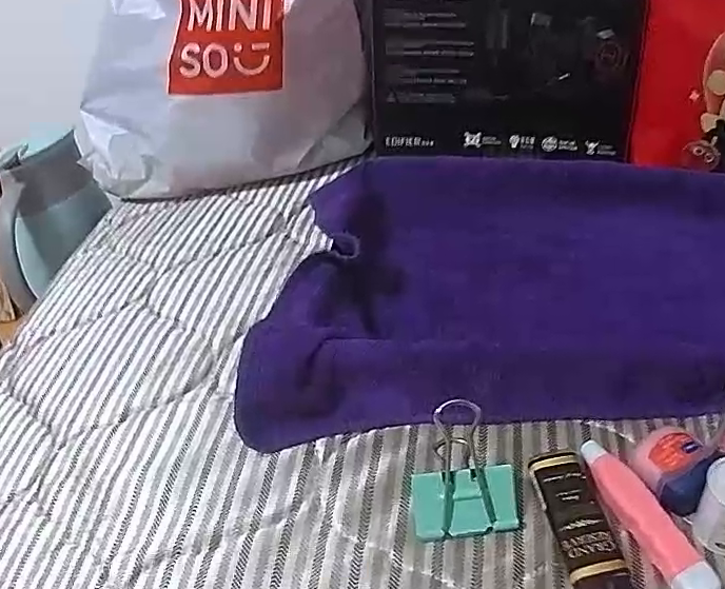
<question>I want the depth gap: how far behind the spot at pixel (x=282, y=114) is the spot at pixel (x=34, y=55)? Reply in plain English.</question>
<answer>Just about 135 millimetres.</answer>
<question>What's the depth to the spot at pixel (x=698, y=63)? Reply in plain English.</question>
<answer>Roughly 426 millimetres from the viewpoint.</answer>
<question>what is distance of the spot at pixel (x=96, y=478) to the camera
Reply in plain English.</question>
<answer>It's roughly 293 millimetres from the lens.</answer>
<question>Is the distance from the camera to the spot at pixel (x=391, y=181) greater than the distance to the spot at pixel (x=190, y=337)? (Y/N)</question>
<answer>Y</answer>
